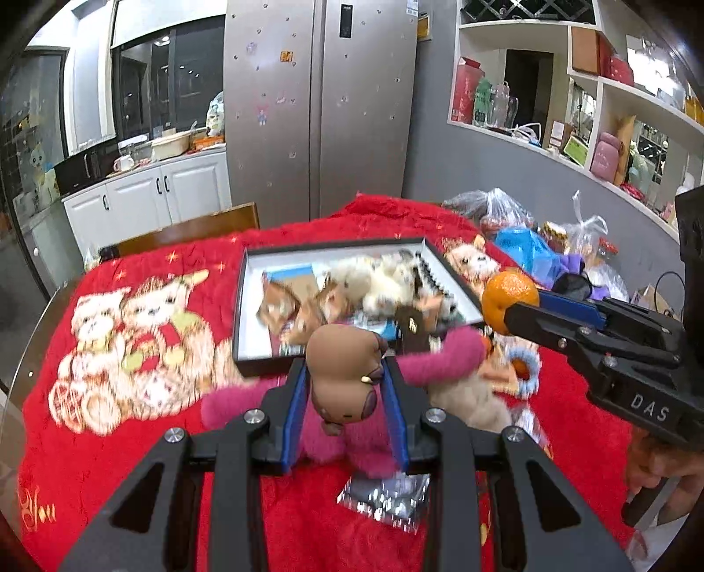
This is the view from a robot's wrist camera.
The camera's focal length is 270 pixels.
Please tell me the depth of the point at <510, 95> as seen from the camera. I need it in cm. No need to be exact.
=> 74 cm
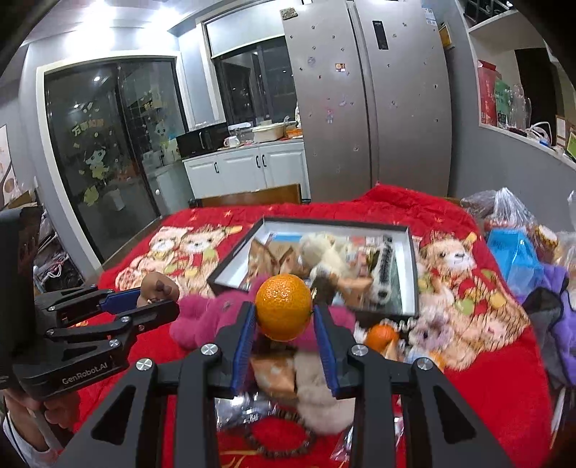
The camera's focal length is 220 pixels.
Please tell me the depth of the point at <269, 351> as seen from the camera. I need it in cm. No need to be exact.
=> 21 cm
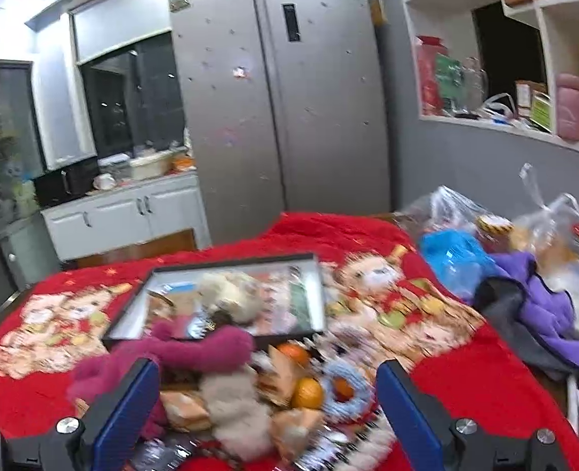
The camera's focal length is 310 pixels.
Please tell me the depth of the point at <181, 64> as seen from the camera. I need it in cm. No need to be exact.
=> 119 cm
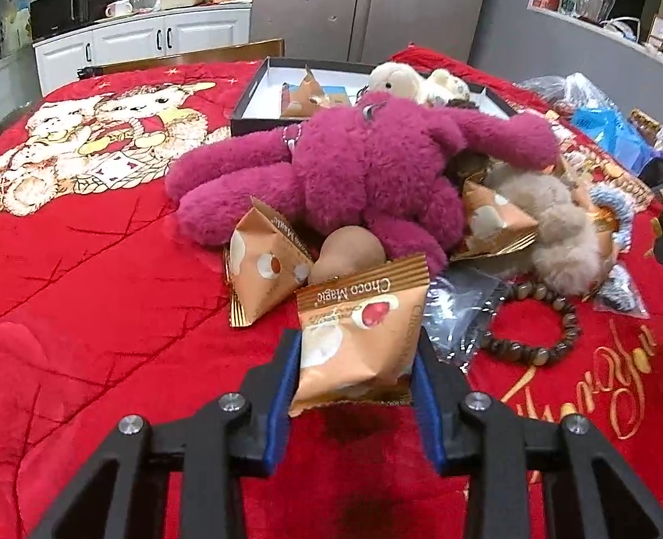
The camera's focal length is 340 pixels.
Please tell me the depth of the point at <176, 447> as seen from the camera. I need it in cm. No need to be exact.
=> 7 cm
